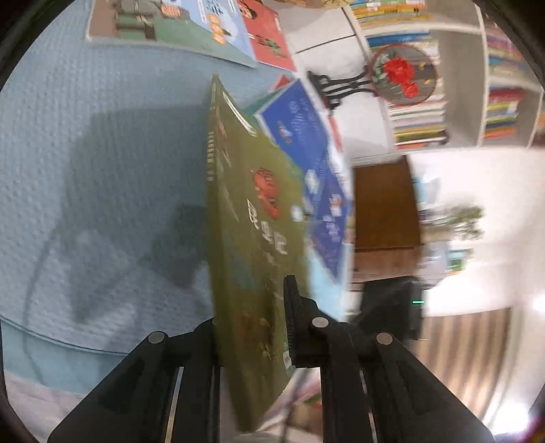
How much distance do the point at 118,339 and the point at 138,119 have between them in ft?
0.470

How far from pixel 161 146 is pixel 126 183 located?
0.038 m

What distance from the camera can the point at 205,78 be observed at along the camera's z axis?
6.05 inches

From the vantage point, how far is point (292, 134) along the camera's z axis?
10.63 inches

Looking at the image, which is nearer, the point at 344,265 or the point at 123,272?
the point at 123,272

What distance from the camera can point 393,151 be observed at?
670 millimetres

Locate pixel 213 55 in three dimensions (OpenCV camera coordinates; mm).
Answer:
(-59, -179, 156)

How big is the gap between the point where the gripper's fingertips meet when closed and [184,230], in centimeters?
7.1

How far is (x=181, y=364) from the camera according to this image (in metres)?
0.066

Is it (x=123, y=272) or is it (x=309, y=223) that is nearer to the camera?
(x=123, y=272)

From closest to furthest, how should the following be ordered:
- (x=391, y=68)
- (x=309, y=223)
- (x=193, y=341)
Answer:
(x=193, y=341) → (x=309, y=223) → (x=391, y=68)

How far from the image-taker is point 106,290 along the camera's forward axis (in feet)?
0.298

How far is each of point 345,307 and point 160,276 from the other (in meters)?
0.495

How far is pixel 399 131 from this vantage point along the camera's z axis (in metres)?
0.618

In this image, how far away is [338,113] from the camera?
57.9 centimetres

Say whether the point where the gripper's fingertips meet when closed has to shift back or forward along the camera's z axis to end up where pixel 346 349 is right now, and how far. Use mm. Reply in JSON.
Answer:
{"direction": "back", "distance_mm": 68}

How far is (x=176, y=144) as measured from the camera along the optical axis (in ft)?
0.446

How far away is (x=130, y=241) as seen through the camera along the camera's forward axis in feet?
0.353

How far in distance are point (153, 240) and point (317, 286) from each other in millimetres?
258

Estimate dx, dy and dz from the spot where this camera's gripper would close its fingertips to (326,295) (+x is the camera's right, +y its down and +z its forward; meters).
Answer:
(0.100, 0.084, 0.221)

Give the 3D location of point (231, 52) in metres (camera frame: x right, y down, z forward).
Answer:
(-0.044, -0.203, 0.176)

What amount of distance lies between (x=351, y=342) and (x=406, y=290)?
6.64 inches

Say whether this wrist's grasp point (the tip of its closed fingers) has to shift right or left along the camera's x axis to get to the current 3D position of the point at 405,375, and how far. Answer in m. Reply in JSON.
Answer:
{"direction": "right", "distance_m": 0.047}

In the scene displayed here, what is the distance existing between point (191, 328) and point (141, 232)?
8.0 cm

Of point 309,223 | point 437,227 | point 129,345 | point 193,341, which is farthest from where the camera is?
point 437,227

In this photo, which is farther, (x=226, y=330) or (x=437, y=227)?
(x=437, y=227)

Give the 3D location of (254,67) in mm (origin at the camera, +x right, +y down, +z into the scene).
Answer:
(-20, -210, 214)
